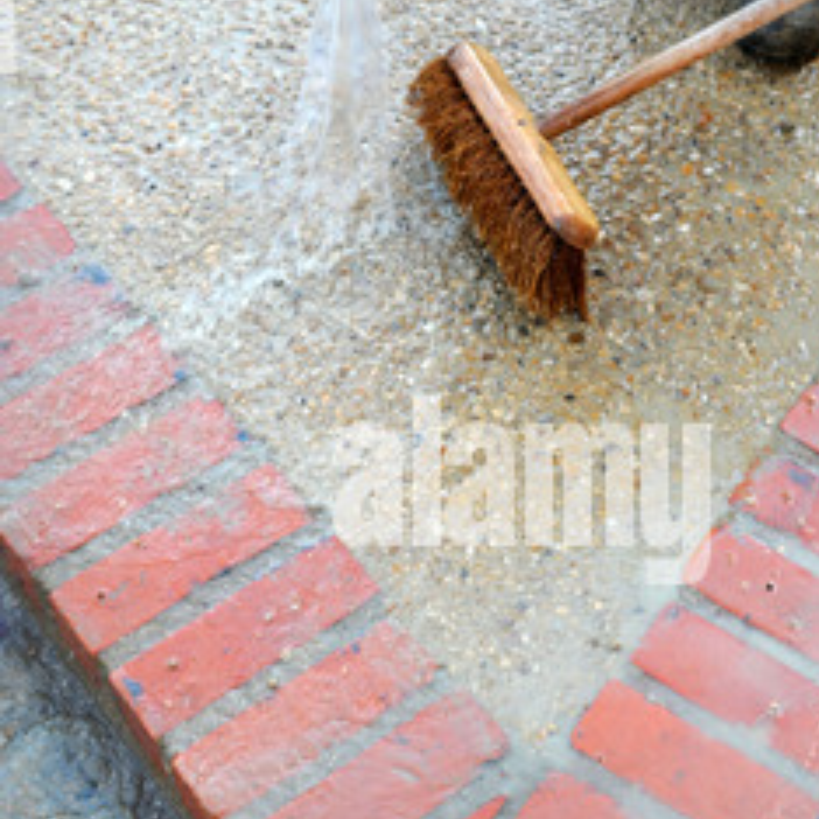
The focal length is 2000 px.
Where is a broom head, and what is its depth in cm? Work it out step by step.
Position in the image: (505, 180)
Endpoints: (442, 57), (582, 316)
Size in the image = √((582 - 442)² + (316 - 57)²) = 294 px
True size ≈ 25.5 cm
Distance from the camera = focal length · true size / size in the image = 2000 · 25.5 / 294 = 173.5 cm
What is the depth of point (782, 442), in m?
1.700
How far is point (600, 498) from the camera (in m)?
1.672
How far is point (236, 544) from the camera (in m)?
1.637
